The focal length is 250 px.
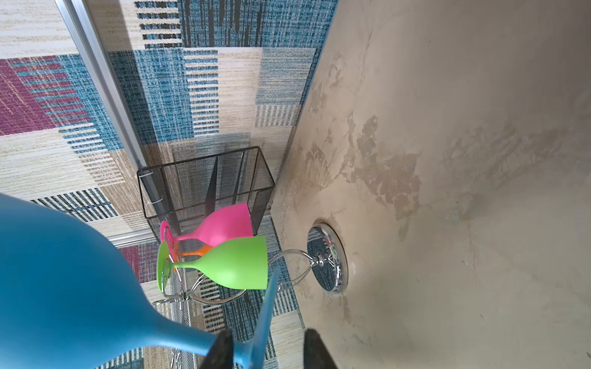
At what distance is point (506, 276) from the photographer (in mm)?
262

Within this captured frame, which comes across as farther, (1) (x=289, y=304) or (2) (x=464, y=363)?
(1) (x=289, y=304)

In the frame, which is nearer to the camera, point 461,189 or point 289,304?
point 461,189

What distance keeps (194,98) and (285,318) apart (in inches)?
28.24

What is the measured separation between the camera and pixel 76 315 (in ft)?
0.29

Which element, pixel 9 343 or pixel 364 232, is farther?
pixel 364 232

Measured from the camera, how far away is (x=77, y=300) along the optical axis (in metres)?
0.09

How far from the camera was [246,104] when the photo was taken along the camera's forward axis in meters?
0.59

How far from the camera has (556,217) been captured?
0.23m

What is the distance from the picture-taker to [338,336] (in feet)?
1.97

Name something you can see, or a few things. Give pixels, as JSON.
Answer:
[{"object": "chrome wine glass rack", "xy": [328, 257]}, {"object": "blue wine glass", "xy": [6, 289]}]

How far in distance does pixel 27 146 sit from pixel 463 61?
70.3 cm

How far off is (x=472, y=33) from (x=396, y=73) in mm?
92

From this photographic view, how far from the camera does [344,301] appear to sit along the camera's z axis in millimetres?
545

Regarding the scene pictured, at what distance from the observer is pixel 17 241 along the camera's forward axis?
0.09m

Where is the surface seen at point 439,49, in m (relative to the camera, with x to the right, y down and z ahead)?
(0.149, -0.132, 0.294)

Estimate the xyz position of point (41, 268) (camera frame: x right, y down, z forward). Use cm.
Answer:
(-9.8, 3.0, 8.7)

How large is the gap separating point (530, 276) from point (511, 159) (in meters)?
0.10
